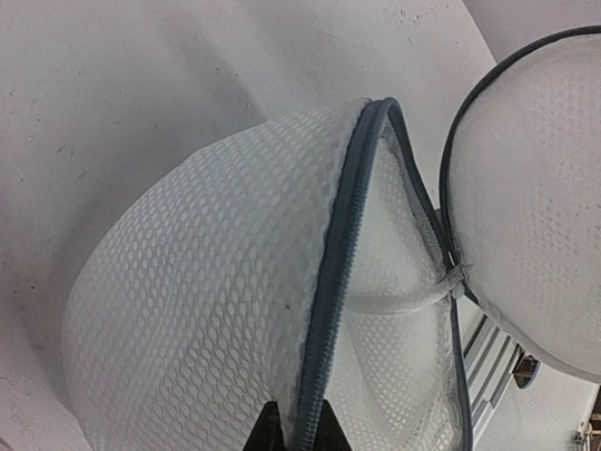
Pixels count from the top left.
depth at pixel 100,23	17.8 centimetres.
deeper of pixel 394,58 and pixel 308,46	Pixel 394,58.
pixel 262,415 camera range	8.2 centimetres.
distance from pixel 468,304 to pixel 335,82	24.0 centimetres.
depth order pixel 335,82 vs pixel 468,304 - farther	Pixel 468,304.
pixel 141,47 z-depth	19.1 centimetres.
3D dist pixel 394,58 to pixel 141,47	21.6 centimetres.
